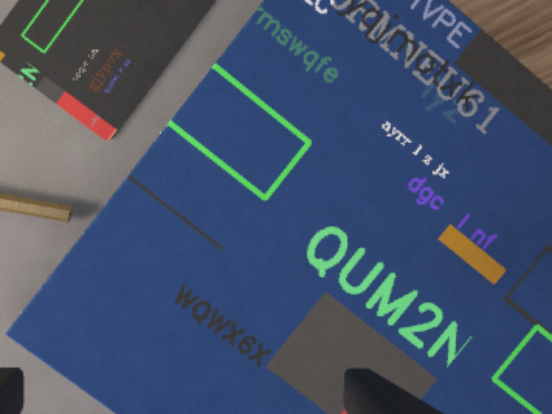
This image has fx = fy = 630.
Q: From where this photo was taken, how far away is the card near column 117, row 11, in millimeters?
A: approx. 212 mm
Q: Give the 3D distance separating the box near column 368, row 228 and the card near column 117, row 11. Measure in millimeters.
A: approx. 114 mm
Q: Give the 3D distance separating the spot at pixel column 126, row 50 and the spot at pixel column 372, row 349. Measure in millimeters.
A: approx. 134 mm
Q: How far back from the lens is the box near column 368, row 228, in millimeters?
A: approx. 217 mm
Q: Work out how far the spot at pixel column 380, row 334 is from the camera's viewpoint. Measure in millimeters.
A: approx. 222 mm
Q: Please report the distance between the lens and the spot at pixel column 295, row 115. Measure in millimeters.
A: approx. 208 mm
